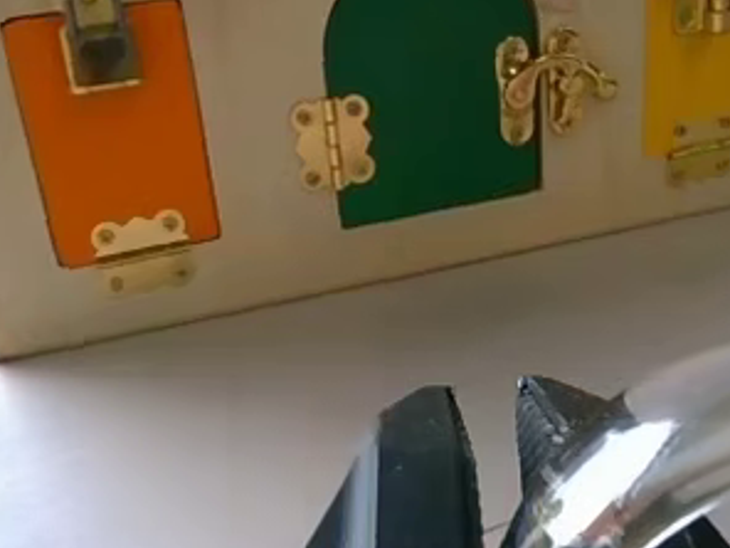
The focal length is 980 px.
In this picture, how far from the camera is the spot at (213, 141), in centimetres? Round it. Don't use digits.
twenty-nine centimetres
How far does the spot at (511, 198) sit from the spot at (107, 285), in centimetres? Round it. Don't use digits.
thirteen centimetres
I'd like to know the distance between the spot at (11, 445) and the spot at (136, 235). Report lengths in centimetres. Round it. Don't use digits.
seven centimetres
The spot at (11, 445) is it farther from camera than the spot at (511, 198)?
no
